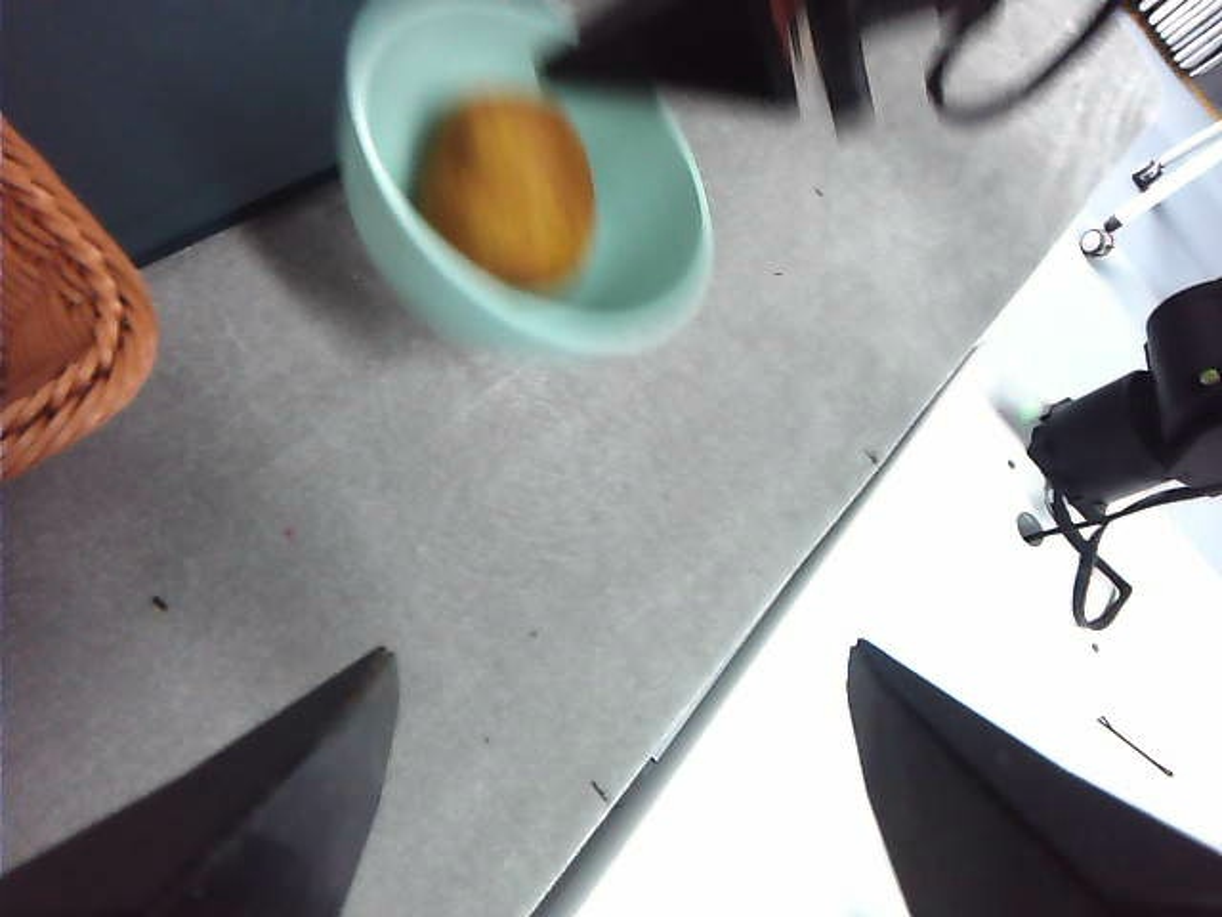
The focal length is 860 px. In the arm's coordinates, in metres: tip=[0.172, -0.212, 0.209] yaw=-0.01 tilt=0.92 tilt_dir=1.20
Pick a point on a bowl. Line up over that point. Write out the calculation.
Bowl: at (652, 289)
Spot straight below the gripper: (380, 807)
Offset right in the image: about 0.062 m
Offset up in the image: about 0.172 m
Image right, in the arm's axes = (cos(yaw), sin(yaw)) = (cos(-0.01), sin(-0.01)) = (1.000, -0.010)
Image up, in the arm's axes = (-sin(yaw), cos(yaw)) = (0.010, 1.000)
Move = offset right * image right + offset up * image up = 0.062 * (1.000, -0.010) + 0.172 * (0.010, 1.000) = (0.064, 0.171) m
New position = tip + move = (0.172, -0.212) + (0.064, 0.171) = (0.236, -0.041) m
Length of the move = sqrt(0.064^2 + 0.171^2) = 0.183 m
Lined up before moving (within 0.02 m)? 0.183 >= 0.02, so no
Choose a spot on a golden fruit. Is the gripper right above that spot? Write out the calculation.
Golden fruit: at (506, 191)
Spot straight below the gripper: (380, 807)
Offset right in the image: about 0.002 m
Offset up in the image: about 0.187 m
Image right, in the arm's axes = (cos(yaw), sin(yaw)) = (cos(-0.01), sin(-0.01)) = (1.000, -0.010)
Image up, in the arm's axes = (-sin(yaw), cos(yaw)) = (0.010, 1.000)
Move = offset right * image right + offset up * image up = 0.002 * (1.000, -0.010) + 0.187 * (0.010, 1.000) = (0.004, 0.187) m
New position = tip + move = (0.172, -0.212) + (0.004, 0.187) = (0.176, -0.025) m
Length of the move = sqrt(0.004^2 + 0.187^2) = 0.187 m
Lined up (within 0.02 m)? 0.187 >= 0.02, so no
